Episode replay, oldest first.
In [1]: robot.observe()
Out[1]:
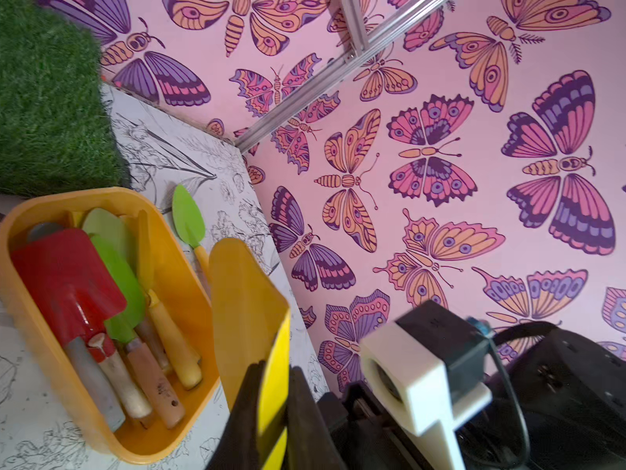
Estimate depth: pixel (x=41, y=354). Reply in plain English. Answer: From the viewpoint of this photo, pixel (x=41, y=354) is 7.3 inches away.
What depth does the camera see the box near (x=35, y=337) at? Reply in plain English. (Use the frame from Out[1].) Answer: The distance between the camera and the box near (x=35, y=337) comes out to 7.0 inches.
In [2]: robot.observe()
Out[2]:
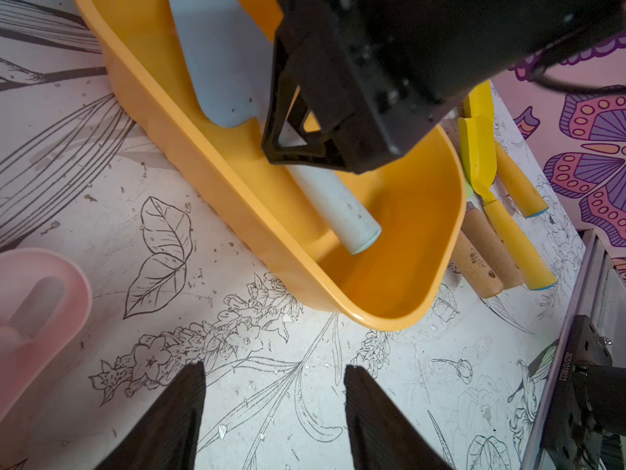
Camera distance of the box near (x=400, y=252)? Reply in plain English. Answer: The distance between the lens and the box near (x=400, y=252) is 8.0 inches.
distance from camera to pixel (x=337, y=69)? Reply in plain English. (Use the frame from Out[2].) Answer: Pixel (x=337, y=69) lies at roughly 3.2 inches from the camera.
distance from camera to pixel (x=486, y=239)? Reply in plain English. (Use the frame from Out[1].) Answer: The photo places pixel (x=486, y=239) at a depth of 23.2 inches.
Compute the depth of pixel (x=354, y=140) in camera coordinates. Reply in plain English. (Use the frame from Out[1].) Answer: Pixel (x=354, y=140) has a depth from the camera of 26.4 inches.
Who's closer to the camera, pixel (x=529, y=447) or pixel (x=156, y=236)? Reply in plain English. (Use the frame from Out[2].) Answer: Of the two, pixel (x=529, y=447) and pixel (x=156, y=236), the one nearest the camera is pixel (x=156, y=236).
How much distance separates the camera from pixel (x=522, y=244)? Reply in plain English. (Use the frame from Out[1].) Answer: The distance between the camera and pixel (x=522, y=244) comes out to 22.4 inches.
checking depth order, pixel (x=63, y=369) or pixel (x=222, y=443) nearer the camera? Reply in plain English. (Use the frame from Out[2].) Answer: Between pixel (x=63, y=369) and pixel (x=222, y=443), the one that comes first in depth is pixel (x=63, y=369).
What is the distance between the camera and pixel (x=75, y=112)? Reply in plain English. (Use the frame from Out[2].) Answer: Along the camera's viewing axis, pixel (x=75, y=112) is 5.3 inches out.
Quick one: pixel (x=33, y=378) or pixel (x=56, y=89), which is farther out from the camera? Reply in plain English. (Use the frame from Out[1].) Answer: Between pixel (x=33, y=378) and pixel (x=56, y=89), the one that lies farther from the camera is pixel (x=56, y=89).
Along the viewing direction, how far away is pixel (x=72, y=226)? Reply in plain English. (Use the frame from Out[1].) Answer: The camera is separated from pixel (x=72, y=226) by 9.2 inches.
